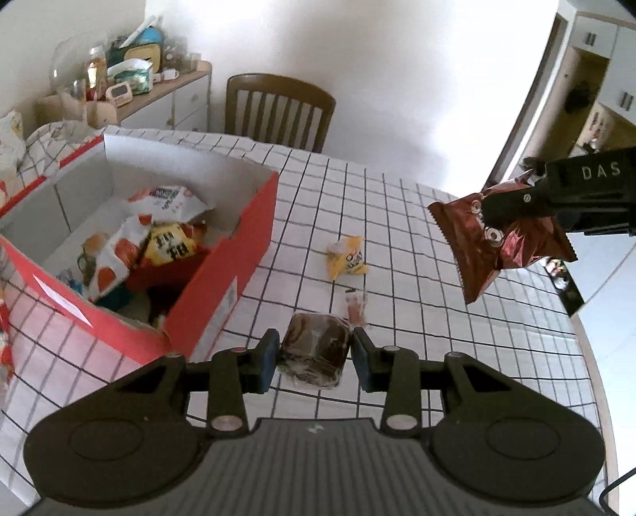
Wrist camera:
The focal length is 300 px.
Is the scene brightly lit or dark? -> Brightly lit
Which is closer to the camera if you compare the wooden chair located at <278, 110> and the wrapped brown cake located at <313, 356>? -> wrapped brown cake
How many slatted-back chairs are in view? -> One
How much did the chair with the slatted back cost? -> Can't tell from the photo
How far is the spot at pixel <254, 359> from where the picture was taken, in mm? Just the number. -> 98
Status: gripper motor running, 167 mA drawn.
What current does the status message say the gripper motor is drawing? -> The gripper motor is drawing 167 mA.
